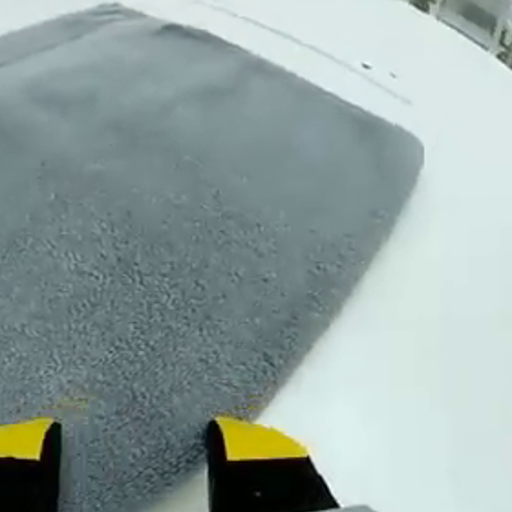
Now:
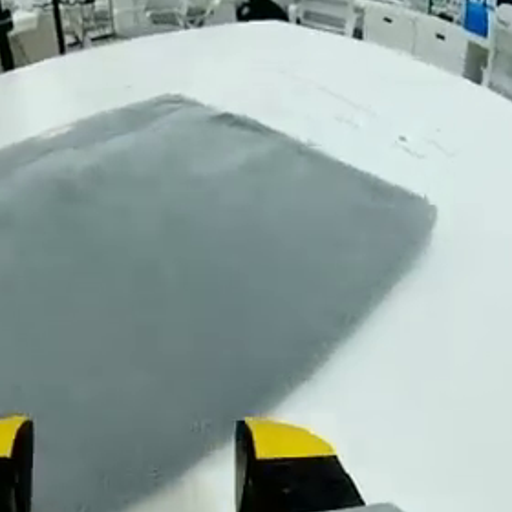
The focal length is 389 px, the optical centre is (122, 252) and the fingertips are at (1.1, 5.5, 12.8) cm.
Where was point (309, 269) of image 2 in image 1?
[291, 219]
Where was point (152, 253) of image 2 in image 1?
[101, 194]
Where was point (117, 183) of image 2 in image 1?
[54, 107]
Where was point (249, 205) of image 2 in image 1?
[213, 134]
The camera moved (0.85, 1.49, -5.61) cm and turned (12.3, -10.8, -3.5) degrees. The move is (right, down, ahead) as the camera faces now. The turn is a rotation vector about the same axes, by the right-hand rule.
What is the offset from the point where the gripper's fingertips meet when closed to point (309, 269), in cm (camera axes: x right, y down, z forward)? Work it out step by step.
In image 1: (291, 219)
Lens distortion: significant, but it mostly cancels in the depth
Without the rotation = (291, 219) rotated by (-12.3, 10.8, 3.5) degrees = (389, 318)
Parallax in x = 389 - 309 = 80 px
Pixels from centre = 389 - 122 = 267 px
Depth = (focal length × move right - pixels from centre × move ahead) / parallax = (389 × 0.85 - 267 × (-5.61)) / 80 = (330.65 - (-1497.87)) / 80 = 1828.52 / 80 = 22.9 cm
Right of the camera ≈ 12.0 cm
Down from the camera ≈ 1.1 cm
From the fingertips = (right, down, depth) - fingertips = (12.0, 1.1, 22.9) - (1.1, 5.5, 12.8) = (10.9, -4.4, 10.1) cm
Would closing now pinch that exact spot? no
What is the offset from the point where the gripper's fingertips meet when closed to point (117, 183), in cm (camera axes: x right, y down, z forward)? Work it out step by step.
In image 1: (54, 107)
Lens distortion: too large to triangulate
Depth by eye ≈ 33.3 cm
Right of the camera = (x - centre x) × depth / focal length = (117 - 122) × 33.3 / 389 = -0.4 cm
Down from the camera = (y - centre y) × depth / focal length = (183 - 252) × 33.3 / 389 = -5.9 cm
From the fingertips = (right, down, depth) - fingertips = (-0.4, -5.9, 33.3) - (1.1, 5.5, 12.8) = (-1.5, -11.4, 20.5) cm
Would closing now pinch that exact spot? no
